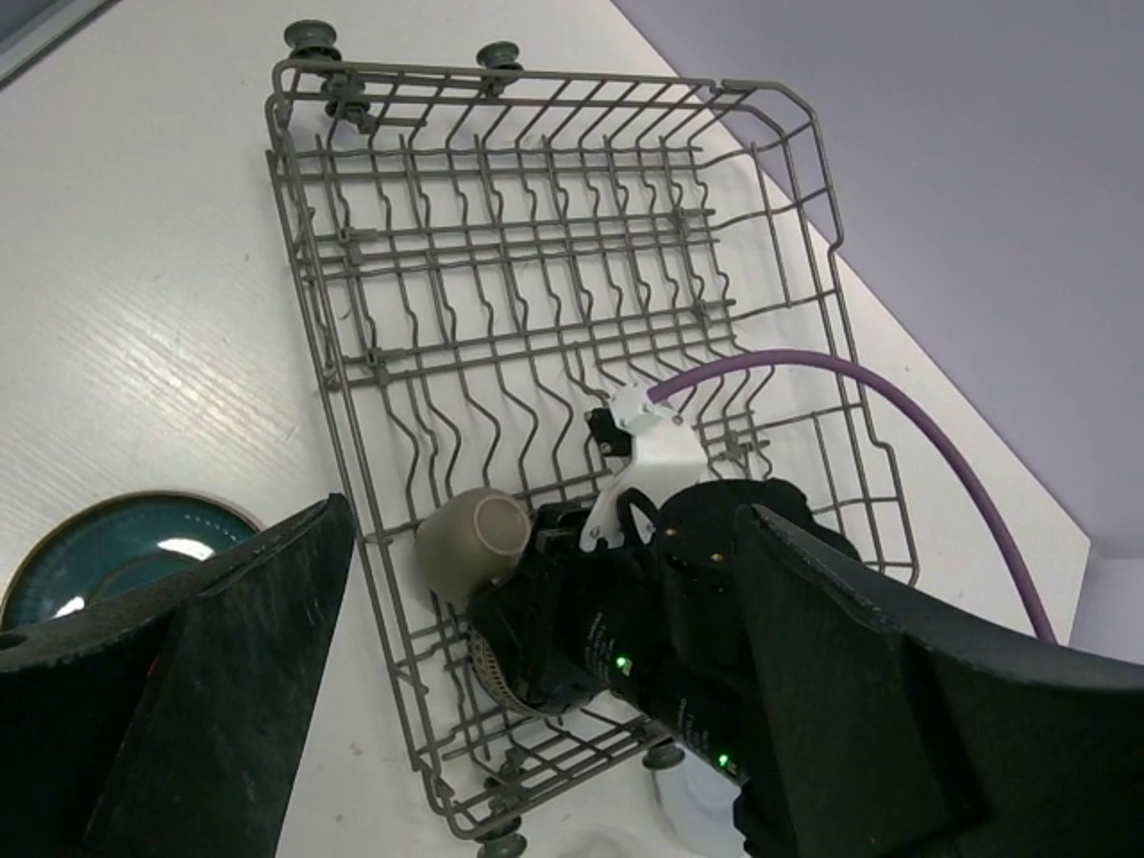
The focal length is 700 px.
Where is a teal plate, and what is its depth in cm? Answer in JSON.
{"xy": [129, 540], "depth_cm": 38.9}
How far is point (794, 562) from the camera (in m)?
0.11
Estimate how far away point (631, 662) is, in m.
0.30
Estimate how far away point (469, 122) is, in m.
0.53
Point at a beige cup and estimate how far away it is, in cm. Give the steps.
Position in the image: (471, 544)
Edges: (425, 579), (519, 505)
Apparent size = √((519 − 425)² + (579 − 505)²) = 120 px
True size ≈ 7.5 cm
Distance from the camera = focal length × true size / apparent size = 700 × 7.5 / 120 = 43.8 cm
